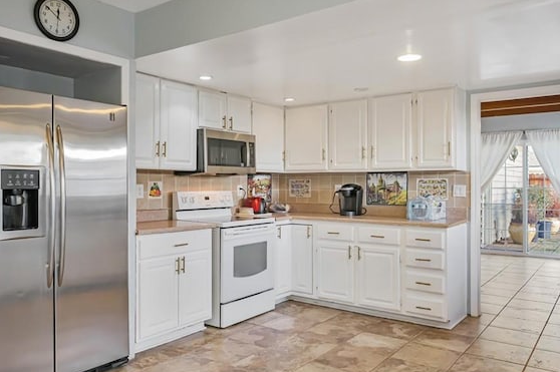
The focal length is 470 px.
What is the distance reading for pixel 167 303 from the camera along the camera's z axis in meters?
3.44

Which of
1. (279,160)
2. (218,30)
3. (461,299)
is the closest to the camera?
(218,30)

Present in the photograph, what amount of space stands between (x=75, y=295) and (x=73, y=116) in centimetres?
106

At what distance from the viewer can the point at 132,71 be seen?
3.22m

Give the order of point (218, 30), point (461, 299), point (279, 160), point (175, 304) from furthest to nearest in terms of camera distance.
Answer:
point (279, 160) → point (461, 299) → point (175, 304) → point (218, 30)

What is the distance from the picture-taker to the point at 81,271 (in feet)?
9.11

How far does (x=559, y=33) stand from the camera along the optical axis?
2680 mm

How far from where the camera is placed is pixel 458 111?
4.19 m

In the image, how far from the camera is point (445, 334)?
3783 millimetres

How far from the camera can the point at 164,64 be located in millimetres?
3327

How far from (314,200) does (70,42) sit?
3.23 m

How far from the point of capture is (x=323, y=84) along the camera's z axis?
159 inches

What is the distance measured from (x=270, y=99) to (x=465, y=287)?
2.57 m

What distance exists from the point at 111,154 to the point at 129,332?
1208 millimetres

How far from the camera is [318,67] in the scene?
3.43 meters

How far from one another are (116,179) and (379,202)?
285 centimetres

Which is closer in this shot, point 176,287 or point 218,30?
point 218,30

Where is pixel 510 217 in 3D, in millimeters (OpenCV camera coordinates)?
(3950, 532, 8063)

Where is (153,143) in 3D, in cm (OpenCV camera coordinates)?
(-101, -34, 369)

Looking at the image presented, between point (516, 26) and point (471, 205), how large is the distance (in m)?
2.15

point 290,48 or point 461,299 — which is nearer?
point 290,48

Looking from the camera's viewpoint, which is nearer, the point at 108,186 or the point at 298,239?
the point at 108,186

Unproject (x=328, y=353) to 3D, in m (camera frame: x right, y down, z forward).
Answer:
(0.35, 1.19, 3.34)
